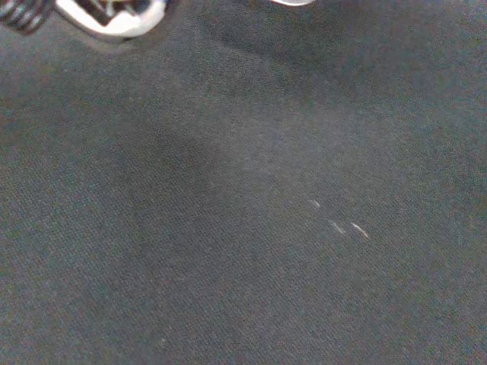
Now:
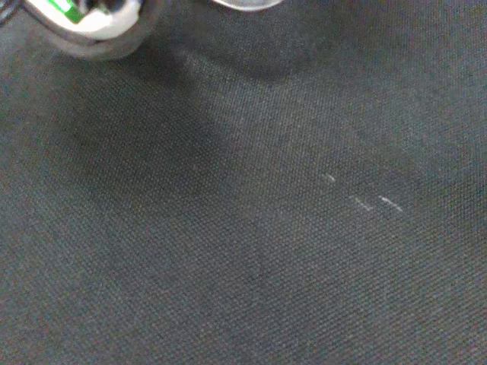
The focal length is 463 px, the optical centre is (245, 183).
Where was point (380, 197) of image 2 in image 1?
[353, 224]
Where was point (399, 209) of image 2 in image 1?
[366, 235]
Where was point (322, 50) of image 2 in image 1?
[325, 93]
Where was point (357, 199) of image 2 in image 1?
[334, 223]
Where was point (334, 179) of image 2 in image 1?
[319, 205]
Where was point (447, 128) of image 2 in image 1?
[414, 173]
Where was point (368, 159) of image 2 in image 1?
[348, 191]
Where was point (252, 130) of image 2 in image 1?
[259, 156]
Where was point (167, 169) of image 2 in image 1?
[189, 182]
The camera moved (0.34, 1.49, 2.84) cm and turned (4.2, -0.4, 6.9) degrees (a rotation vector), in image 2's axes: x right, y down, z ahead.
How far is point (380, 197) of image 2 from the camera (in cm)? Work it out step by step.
In image 1: (353, 224)
Lens distortion: small
Corrected for the turn = (353, 224) rotated by (-4.2, 0.4, -6.9) degrees = (364, 245)
Parallax in y = 245 - 197 = 48 px
Pixels from centre = 245 - 183 = 62 px
Depth = (focal length * move down - pixels from centre * move ahead) / parallax = (463 * 1.49 - 62 * 2.84) / 48 = (689.87 - 176.08) / 48 = 513.79 / 48 = 10.7 cm
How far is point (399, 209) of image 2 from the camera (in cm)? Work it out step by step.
In image 1: (366, 235)
Lens distortion: small
Corrected for the turn = (366, 235) rotated by (-4.2, 0.4, -6.9) degrees = (378, 254)
Parallax in y = 254 - 209 = 45 px
Pixels from centre = 254 - 183 = 71 px
Depth = (focal length * move down - pixels from centre * move ahead) / parallax = (463 * 1.49 - 71 * 2.84) / 45 = (689.87 - 201.64) / 45 = 488.23 / 45 = 10.8 cm
